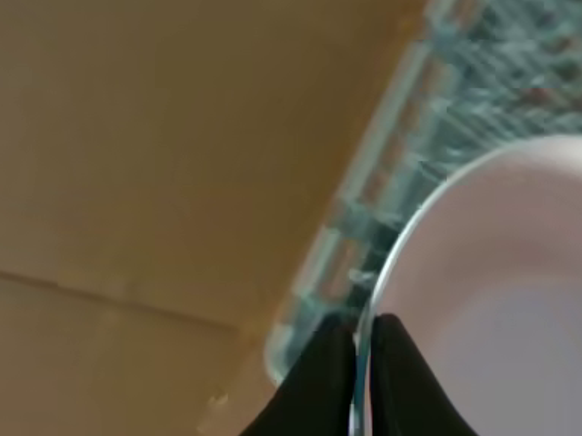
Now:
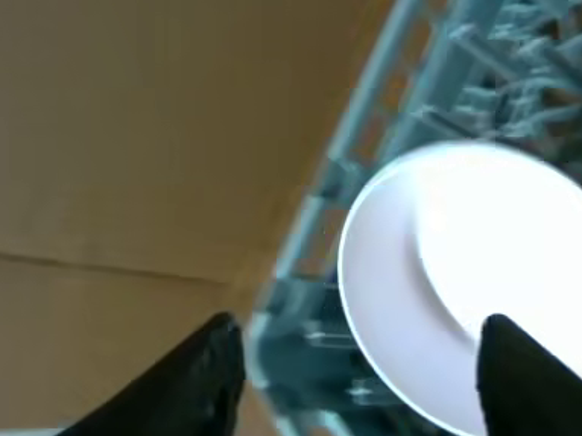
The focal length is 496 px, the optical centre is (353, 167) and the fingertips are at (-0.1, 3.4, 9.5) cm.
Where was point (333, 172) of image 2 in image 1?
[345, 210]
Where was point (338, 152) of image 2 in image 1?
[350, 195]
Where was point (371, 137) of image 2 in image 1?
[373, 186]
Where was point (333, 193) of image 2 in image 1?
[348, 227]
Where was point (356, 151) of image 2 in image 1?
[364, 195]
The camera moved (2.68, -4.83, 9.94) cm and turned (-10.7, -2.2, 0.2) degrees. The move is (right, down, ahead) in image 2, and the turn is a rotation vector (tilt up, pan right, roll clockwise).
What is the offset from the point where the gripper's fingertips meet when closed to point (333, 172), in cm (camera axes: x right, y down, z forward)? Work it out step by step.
Same point in image 1: (345, 210)
Lens distortion: small
With the camera's turn undone = (345, 210) rotated by (10.7, 2.2, -0.2) degrees = (364, 117)
Disparity in y = 117 - 172 = -55 px
Pixels from centre = 117 - 167 = -50 px
Depth = (focal length * move down - pixels from centre * move ahead) / disparity = (496 * (-4.83) - (-50) * 9.94) / (-55) = (-2395.68 - (-497)) / (-55) = -1898.68 / (-55) = 34.5 cm
Right of the camera = (x - centre x) * depth / focal length = (333 - 353) * 34.5 / 496 = -1.4 cm
Down from the camera = (y - centre y) * depth / focal length = (172 - 167) * 34.5 / 496 = 0.3 cm
Offset = (right, down, depth) - fingertips = (-1.4, 0.3, 34.5) - (-0.1, 3.4, 9.5) = (-1.3, -3.1, 25.0) cm
Between the fingers? no
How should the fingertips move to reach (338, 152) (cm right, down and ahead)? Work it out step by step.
Same point in image 1: (350, 195)
Lens distortion: small
With the camera's turn undone = (350, 195) rotated by (10.7, 2.2, -0.2) degrees = (369, 102)
Disparity in y = 102 - 152 = -50 px
Pixels from centre = 102 - 167 = -65 px
Depth = (focal length * move down - pixels from centre * move ahead) / disparity = (496 * (-4.83) - (-65) * 9.94) / (-50) = (-2395.68 - (-646.1)) / (-50) = -1749.58 / (-50) = 35.0 cm
Right of the camera = (x - centre x) * depth / focal length = (338 - 353) * 35.0 / 496 = -1.1 cm
Down from the camera = (y - centre y) * depth / focal length = (152 - 167) * 35.0 / 496 = -1.1 cm
Offset = (right, down, depth) - fingertips = (-1.1, -1.1, 35.0) - (-0.1, 3.4, 9.5) = (-1.0, -4.5, 25.5) cm
Between the fingers? no
